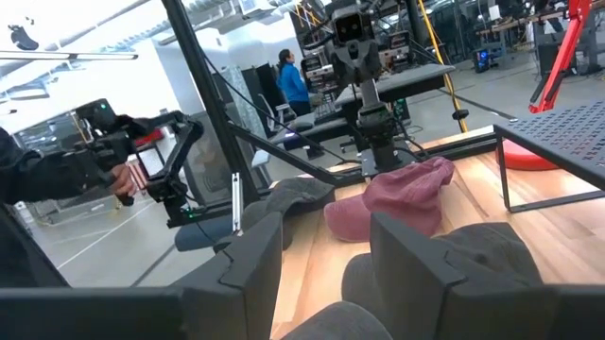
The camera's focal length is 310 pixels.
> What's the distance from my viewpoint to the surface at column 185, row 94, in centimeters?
Roughly 432.1 centimeters from the viewpoint.
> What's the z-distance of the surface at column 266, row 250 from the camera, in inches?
I'd estimate 2.9 inches.
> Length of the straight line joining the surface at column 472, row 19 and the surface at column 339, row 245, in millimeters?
That's roughly 5187 millimeters.
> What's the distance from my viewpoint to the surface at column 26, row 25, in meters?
3.527 meters from the camera.
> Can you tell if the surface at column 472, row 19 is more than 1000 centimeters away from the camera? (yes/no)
no
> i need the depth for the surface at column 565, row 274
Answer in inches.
That's 12.7 inches.
